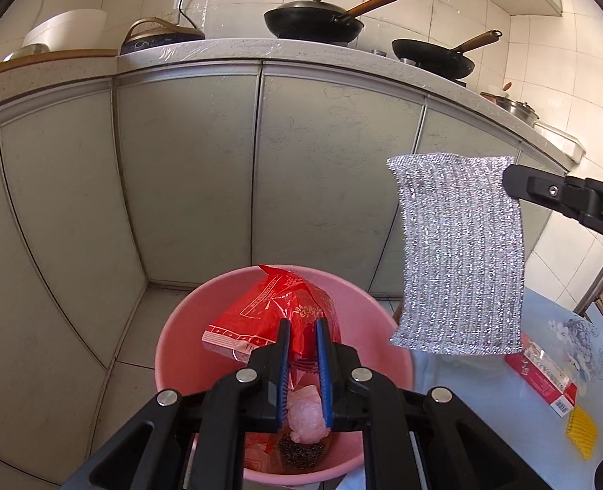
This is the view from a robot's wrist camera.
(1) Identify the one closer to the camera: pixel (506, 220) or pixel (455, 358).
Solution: pixel (506, 220)
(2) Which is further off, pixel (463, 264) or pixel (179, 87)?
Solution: pixel (179, 87)
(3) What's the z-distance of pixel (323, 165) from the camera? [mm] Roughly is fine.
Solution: 615 mm
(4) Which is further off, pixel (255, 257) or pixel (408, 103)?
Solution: pixel (255, 257)
